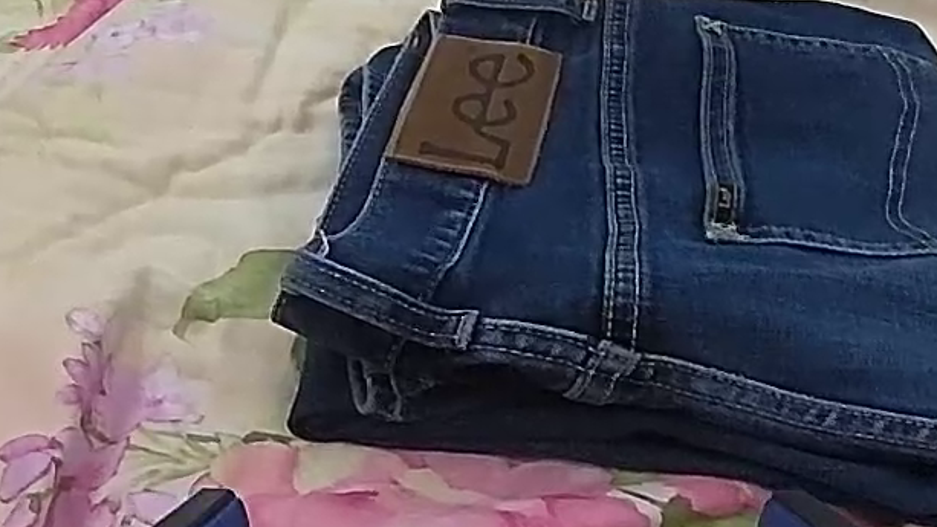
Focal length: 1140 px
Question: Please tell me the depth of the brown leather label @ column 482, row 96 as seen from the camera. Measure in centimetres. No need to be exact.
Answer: From the viewpoint of this photo, the brown leather label @ column 482, row 96 is 43 centimetres away.

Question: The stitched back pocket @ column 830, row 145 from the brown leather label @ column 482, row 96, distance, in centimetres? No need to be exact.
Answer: A straight line from the stitched back pocket @ column 830, row 145 to the brown leather label @ column 482, row 96 would be 13 centimetres long.

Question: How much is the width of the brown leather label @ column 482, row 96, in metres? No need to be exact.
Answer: Side to side, the width of the brown leather label @ column 482, row 96 is about 0.05 metres.

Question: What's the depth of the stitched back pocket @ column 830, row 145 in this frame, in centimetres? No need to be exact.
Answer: The distance from the camera to the stitched back pocket @ column 830, row 145 is 42 centimetres.

